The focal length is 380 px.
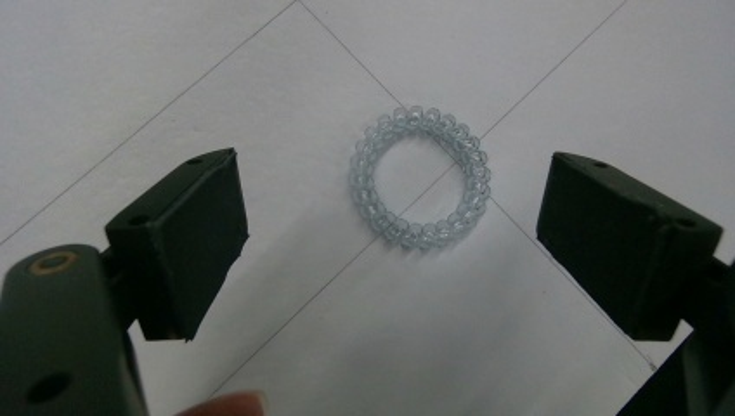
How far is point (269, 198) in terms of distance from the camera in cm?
14.4

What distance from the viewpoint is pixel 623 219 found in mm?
75

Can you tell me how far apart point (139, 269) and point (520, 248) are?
0.127 meters

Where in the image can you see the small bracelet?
[420,177]

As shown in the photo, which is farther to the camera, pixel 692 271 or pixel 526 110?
pixel 526 110

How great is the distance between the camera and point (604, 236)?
0.264 ft

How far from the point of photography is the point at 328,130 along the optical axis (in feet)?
0.485

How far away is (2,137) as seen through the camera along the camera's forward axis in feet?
0.470

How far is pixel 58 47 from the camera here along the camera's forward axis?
14.8 centimetres

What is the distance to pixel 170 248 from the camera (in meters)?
0.069

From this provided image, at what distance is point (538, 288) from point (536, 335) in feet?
0.057

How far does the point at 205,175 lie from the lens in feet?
0.275

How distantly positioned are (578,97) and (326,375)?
148 millimetres

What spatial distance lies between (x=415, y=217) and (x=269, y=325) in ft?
0.221

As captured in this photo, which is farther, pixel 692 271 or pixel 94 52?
pixel 94 52

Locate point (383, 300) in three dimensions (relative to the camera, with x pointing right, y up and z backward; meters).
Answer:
(0.006, -0.035, -0.141)

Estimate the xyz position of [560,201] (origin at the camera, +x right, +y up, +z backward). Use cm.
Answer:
(4.9, 0.2, -9.6)
